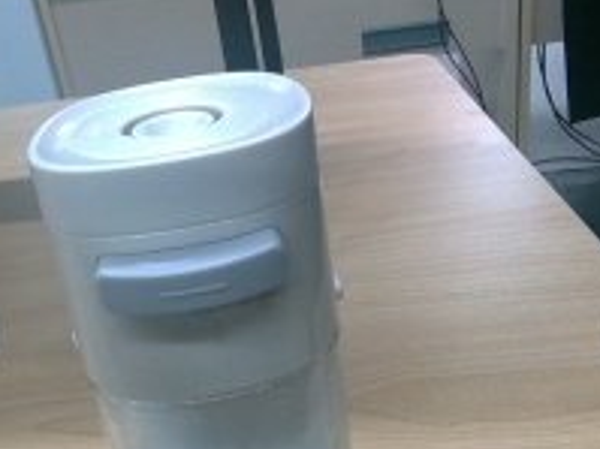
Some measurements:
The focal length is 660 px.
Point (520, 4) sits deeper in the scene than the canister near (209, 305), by 148.9 centimetres.
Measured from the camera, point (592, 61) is 147.7 centimetres away.
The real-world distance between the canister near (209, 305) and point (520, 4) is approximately 167.8 centimetres.
